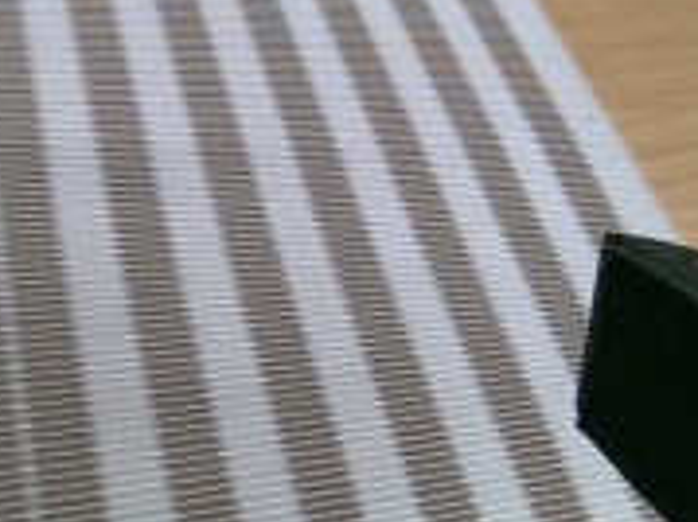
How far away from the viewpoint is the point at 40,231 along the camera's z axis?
0.16 m

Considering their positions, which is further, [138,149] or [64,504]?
[138,149]

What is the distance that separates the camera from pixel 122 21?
196mm

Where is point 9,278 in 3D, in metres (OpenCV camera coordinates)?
(-0.064, 0.004, 0.152)

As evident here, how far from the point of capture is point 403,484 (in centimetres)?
16.1

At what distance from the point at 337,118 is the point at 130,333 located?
78 mm

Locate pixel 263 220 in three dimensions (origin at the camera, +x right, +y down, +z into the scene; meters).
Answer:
(-0.019, -0.009, 0.181)

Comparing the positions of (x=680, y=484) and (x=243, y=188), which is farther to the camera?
(x=243, y=188)

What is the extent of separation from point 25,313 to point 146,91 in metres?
0.06

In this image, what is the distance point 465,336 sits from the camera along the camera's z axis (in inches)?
7.26

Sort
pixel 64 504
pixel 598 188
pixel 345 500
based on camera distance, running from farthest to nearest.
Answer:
pixel 598 188 → pixel 345 500 → pixel 64 504

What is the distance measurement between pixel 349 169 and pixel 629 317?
10.8 cm

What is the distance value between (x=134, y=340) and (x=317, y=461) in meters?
0.04

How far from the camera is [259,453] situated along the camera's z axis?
153 mm

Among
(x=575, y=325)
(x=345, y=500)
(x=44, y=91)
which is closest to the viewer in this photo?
(x=345, y=500)

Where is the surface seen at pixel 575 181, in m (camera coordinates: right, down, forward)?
(0.054, -0.020, 0.222)

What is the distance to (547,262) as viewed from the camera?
20.4 centimetres

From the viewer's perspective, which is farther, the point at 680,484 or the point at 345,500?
the point at 345,500

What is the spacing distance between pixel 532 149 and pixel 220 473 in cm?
11.9

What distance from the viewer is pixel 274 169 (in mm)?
189

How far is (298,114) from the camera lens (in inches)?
7.88

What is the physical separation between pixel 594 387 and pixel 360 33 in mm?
144

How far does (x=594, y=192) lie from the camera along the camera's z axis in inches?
8.74
